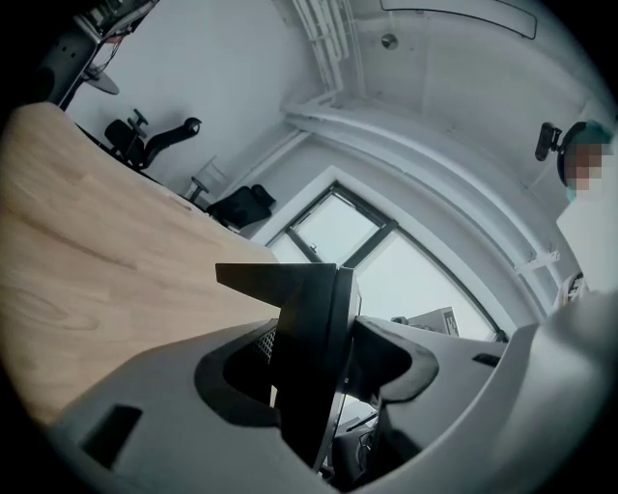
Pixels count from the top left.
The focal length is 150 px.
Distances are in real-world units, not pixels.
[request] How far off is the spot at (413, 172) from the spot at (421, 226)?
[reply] around 0.46 metres
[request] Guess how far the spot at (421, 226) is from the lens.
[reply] around 1.10 metres
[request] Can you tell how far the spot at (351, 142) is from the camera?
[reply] around 1.27 metres
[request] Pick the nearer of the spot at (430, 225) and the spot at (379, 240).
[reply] the spot at (430, 225)
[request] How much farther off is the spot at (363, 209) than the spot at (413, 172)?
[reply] around 0.62 metres
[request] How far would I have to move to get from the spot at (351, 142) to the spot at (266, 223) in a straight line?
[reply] around 1.26 metres
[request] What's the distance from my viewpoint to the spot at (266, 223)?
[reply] around 1.61 metres
